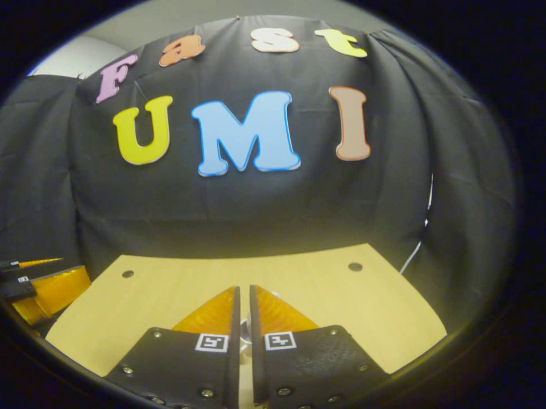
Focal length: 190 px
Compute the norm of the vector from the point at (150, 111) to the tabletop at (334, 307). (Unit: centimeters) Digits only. 92.3
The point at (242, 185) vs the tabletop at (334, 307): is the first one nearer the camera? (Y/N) N
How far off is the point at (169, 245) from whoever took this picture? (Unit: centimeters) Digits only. 65.4
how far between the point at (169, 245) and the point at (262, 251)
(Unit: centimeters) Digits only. 39.1
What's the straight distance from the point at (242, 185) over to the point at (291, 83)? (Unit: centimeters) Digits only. 43.1
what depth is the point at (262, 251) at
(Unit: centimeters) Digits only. 67.3
